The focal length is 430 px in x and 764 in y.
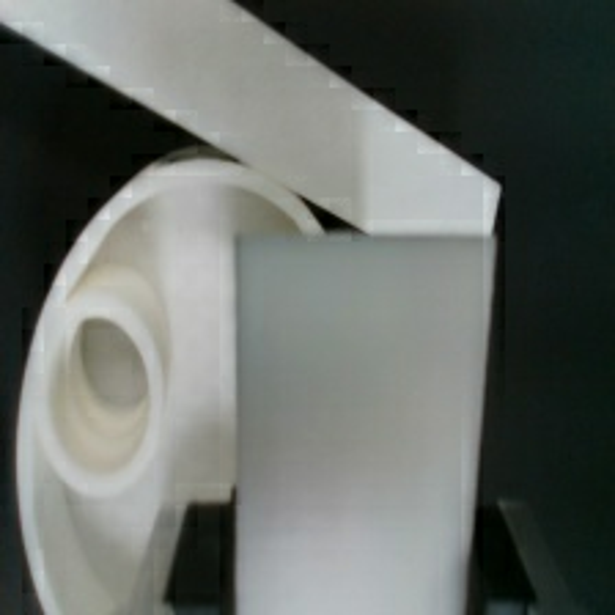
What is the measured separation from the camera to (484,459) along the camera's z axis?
187 mm

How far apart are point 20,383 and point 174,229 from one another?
5.8 centimetres

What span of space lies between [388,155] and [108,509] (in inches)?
4.34

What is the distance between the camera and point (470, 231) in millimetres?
138

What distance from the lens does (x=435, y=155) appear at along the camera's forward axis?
0.131 metres

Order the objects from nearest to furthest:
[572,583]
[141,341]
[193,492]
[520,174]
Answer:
[141,341] → [193,492] → [520,174] → [572,583]

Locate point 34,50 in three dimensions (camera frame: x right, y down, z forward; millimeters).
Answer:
(-81, -41, 126)

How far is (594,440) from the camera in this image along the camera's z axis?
20.1cm

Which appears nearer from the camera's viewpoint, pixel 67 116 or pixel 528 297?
pixel 67 116

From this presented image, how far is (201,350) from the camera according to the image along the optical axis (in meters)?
0.143

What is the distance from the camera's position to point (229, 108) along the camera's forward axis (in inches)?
4.47

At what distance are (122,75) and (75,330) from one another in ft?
0.142

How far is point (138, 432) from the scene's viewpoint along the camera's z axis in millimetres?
133

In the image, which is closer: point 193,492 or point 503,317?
point 193,492

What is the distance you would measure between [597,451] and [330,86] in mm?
169

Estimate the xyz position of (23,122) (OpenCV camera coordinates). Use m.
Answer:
(-0.085, -0.030, 0.128)

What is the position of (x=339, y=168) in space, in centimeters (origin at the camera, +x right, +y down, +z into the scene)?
(0.8, -2.1, 12.3)

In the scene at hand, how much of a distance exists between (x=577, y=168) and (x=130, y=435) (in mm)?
178

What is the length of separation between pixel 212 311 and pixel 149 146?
35 millimetres

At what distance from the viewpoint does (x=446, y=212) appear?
5.29 inches

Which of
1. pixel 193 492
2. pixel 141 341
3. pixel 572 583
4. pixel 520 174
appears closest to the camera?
pixel 141 341

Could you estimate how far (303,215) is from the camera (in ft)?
0.402

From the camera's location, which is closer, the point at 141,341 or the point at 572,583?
the point at 141,341
